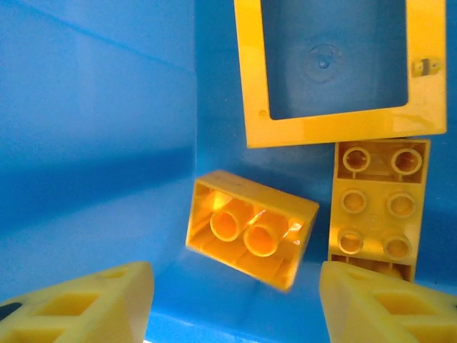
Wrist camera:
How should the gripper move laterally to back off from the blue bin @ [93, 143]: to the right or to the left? Right.
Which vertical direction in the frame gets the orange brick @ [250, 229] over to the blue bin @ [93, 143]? Up.
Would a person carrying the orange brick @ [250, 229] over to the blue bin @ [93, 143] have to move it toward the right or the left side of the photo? Left.
